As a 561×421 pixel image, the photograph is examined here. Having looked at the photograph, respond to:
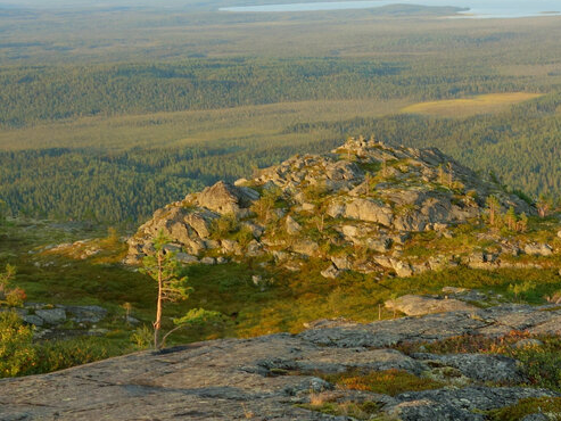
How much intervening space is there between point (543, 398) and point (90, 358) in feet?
109

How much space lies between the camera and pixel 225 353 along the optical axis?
43156mm

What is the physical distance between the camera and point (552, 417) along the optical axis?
27.4 metres

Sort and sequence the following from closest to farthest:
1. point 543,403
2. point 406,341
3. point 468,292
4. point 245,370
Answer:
1. point 543,403
2. point 245,370
3. point 406,341
4. point 468,292

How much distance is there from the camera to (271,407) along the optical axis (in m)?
30.8

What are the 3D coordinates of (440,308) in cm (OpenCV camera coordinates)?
(1445, 881, 6271)

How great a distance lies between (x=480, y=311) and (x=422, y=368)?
1798cm

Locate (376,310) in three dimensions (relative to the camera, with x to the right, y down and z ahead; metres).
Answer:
(9.94, 10.07, 72.29)

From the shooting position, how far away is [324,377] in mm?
36838

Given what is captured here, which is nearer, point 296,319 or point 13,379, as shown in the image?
point 13,379

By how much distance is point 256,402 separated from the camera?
3207cm

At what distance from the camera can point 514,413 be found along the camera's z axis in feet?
94.5

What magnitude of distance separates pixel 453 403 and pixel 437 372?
6663mm

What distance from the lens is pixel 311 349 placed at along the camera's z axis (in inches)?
1709

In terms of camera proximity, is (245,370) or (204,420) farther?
(245,370)

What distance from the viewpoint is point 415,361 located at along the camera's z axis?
38.4 metres

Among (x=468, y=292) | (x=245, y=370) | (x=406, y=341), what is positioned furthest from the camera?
(x=468, y=292)

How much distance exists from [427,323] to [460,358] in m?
11.9

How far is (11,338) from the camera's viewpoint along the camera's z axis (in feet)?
160

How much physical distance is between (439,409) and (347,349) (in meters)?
14.2

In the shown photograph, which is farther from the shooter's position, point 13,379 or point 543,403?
point 13,379

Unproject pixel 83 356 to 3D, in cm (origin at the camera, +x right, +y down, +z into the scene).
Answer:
(-1279, 974, 5202)

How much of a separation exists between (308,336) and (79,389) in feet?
53.7
